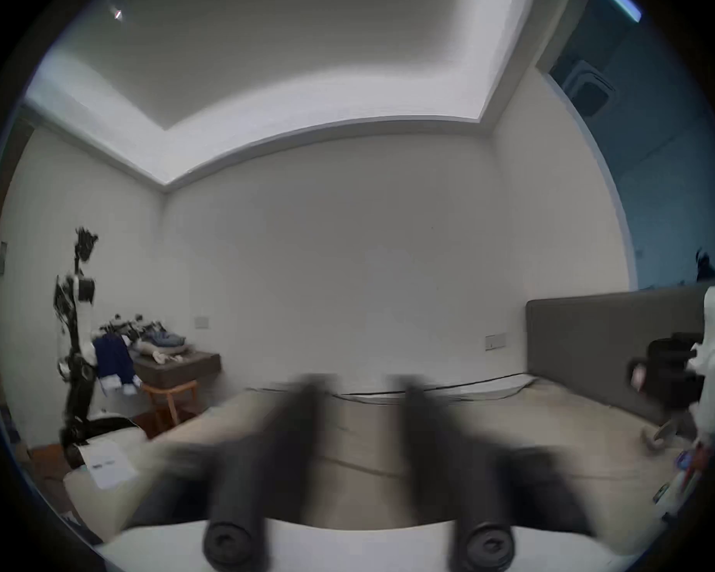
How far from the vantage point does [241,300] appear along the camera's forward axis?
4.251 ft

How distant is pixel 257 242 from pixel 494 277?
1.487 metres

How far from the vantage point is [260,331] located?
1.272 m

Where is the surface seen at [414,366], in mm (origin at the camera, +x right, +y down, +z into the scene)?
(322, 459, 1166)

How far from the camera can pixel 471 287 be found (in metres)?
1.156

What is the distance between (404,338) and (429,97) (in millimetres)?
1639

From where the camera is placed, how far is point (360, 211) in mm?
1243

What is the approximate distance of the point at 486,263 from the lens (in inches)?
45.38

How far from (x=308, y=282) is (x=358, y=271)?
0.980 feet

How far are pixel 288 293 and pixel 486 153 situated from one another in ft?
5.340

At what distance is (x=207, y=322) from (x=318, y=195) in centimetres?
116.0

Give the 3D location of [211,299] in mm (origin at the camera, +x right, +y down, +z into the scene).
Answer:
(-1023, 94, 1324)

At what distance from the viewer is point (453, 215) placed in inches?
46.71

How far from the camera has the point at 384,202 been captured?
1.231 meters

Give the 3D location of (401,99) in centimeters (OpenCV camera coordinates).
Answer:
(30.2, -130.5, 114.5)

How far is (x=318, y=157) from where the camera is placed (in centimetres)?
129.4

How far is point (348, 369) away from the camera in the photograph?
1201mm

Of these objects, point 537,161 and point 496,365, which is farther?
point 496,365

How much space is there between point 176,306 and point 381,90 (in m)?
2.192

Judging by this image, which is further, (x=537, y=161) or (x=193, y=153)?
(x=193, y=153)
